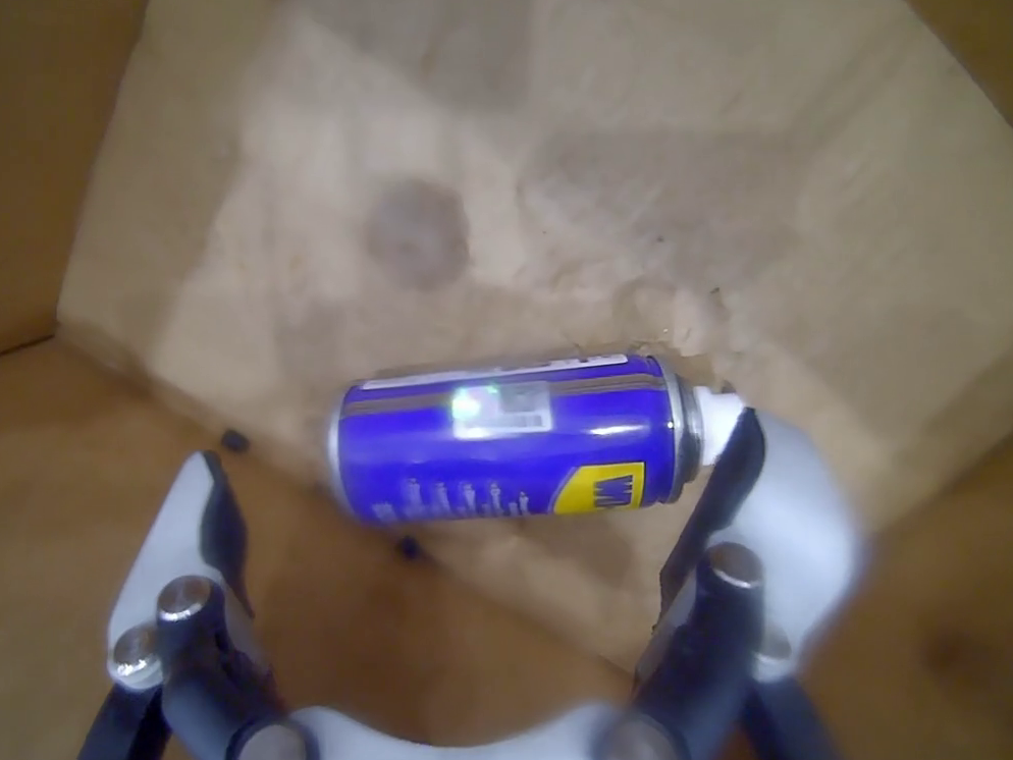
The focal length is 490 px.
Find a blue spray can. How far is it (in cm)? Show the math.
Position in the image: (512, 447)
Edges: (530, 365), (543, 514)
Size in pixels = √((543 − 530)² + (514 − 365)²) = 150 px
Physical size ≈ 4.1 cm
Depth = focal length × physical size ÷ size in pixels = 490 × 4.1 ÷ 150 = 13.4 cm
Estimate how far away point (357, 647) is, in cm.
15.4
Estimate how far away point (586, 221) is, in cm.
13.8
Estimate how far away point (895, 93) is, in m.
0.114
